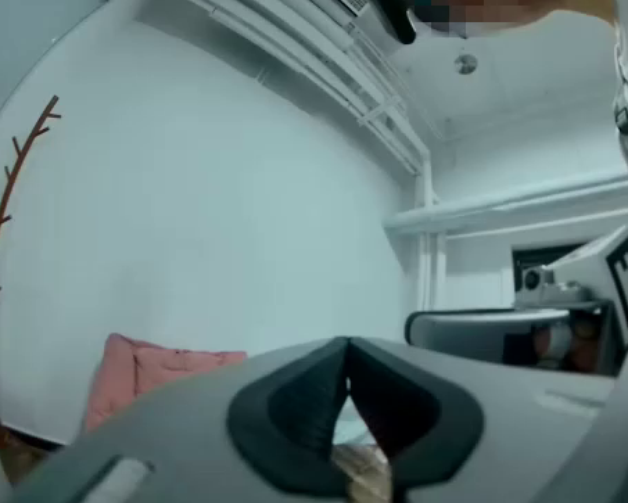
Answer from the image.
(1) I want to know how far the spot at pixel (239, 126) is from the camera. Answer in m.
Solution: about 1.202m
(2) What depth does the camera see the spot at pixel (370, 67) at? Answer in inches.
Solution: about 49.2in
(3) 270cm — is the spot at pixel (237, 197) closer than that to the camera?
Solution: yep
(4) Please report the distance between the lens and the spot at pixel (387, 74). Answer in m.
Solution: about 1.397m
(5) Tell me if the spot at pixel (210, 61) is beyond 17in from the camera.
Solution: yep
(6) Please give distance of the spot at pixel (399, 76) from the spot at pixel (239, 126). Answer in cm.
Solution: about 140.6cm
